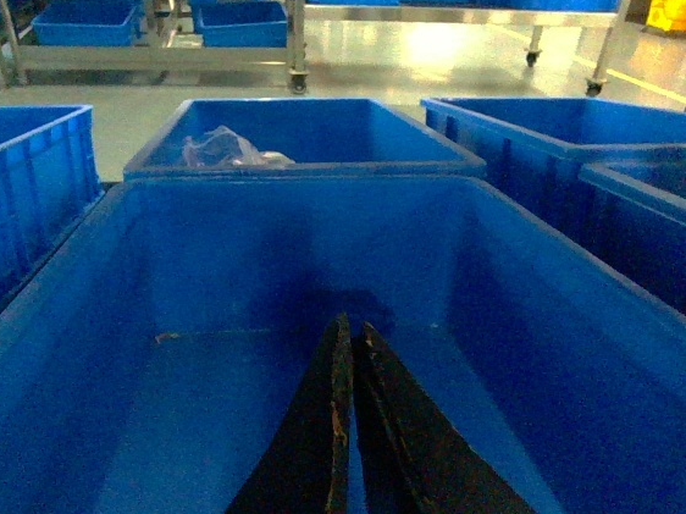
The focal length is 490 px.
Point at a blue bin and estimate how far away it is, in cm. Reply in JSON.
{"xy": [364, 136], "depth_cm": 89.9}
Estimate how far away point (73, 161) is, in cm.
77.2
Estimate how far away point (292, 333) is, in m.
0.49
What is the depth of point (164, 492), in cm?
33.0
